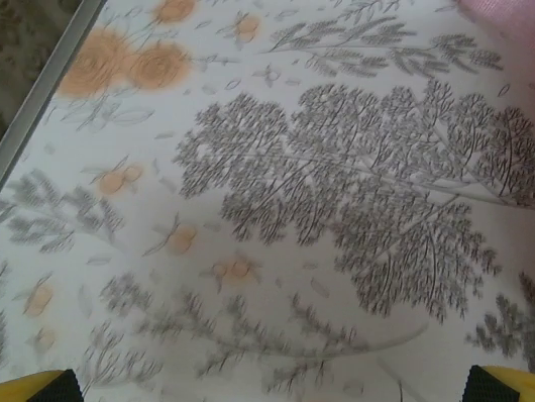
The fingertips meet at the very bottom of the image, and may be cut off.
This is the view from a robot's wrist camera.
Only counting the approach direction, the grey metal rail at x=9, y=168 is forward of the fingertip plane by 12.8 cm.
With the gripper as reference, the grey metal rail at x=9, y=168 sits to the left.
